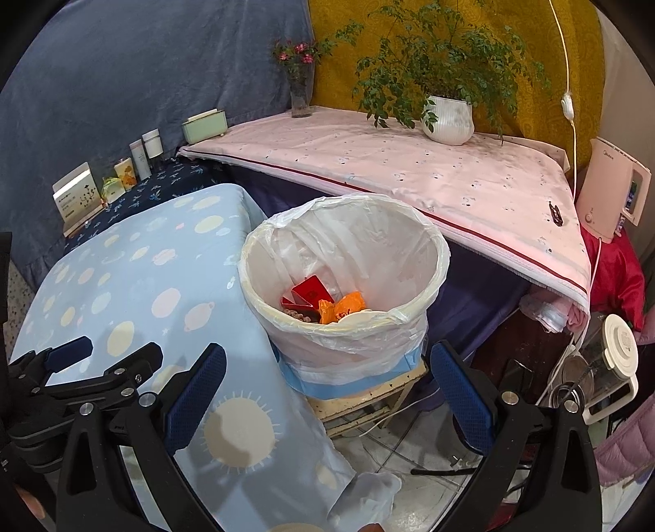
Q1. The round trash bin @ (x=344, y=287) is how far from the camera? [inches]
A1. 18.9 inches.

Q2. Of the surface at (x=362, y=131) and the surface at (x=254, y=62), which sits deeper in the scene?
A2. The surface at (x=254, y=62).

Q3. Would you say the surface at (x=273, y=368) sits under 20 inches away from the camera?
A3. Yes.

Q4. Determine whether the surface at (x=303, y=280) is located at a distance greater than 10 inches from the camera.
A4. Yes.

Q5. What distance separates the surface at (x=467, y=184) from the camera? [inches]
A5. 15.0 inches.

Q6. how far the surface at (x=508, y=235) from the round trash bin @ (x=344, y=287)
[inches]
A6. 12.0 inches.

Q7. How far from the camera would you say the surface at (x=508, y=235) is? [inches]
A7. 10.3 inches.

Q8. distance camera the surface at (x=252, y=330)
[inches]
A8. 9.4 inches.

